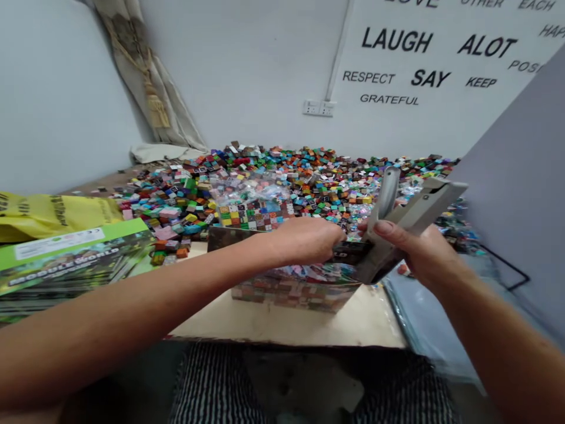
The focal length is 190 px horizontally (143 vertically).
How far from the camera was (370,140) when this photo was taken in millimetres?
1168

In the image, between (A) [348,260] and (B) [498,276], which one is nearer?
(A) [348,260]

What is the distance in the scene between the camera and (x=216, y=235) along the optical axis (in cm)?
24.9

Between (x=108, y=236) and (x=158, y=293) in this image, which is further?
(x=108, y=236)

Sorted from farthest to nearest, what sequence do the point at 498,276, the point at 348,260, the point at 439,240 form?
the point at 498,276 > the point at 348,260 > the point at 439,240

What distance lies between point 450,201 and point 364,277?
0.153m

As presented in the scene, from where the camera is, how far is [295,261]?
0.572 ft

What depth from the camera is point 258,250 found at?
0.161 metres

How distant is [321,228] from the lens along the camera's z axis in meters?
0.205

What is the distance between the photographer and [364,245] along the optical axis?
24.8 cm

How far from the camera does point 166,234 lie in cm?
47.2

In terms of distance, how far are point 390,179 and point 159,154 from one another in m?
1.254

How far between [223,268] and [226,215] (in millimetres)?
327

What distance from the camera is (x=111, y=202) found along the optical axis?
1.787 feet

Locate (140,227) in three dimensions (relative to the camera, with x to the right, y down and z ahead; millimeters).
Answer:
(-316, 47, 420)

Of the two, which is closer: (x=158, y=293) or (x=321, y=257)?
(x=158, y=293)

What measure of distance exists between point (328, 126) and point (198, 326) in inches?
51.31

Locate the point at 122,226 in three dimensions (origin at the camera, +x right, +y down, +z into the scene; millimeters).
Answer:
(-353, 44, 420)

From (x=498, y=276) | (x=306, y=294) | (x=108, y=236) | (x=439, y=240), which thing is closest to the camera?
(x=439, y=240)

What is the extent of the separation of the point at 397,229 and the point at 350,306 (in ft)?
0.978

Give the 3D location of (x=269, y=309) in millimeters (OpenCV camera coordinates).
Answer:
(-24, 242, 345)

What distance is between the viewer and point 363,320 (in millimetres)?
342

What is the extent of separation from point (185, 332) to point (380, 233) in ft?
1.210
